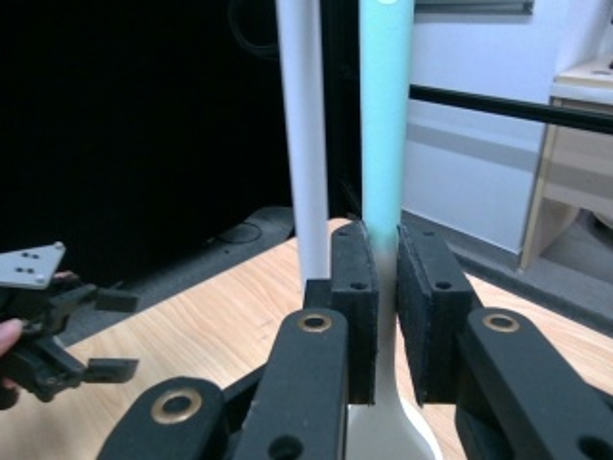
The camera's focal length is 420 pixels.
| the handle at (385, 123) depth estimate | 3.4 inches. |
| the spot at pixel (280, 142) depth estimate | 71.7 inches. |
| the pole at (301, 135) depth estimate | 8.4 inches. |
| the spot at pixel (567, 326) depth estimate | 19.8 inches. |
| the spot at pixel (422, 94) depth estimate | 48.2 inches. |
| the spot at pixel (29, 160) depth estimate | 49.2 inches. |
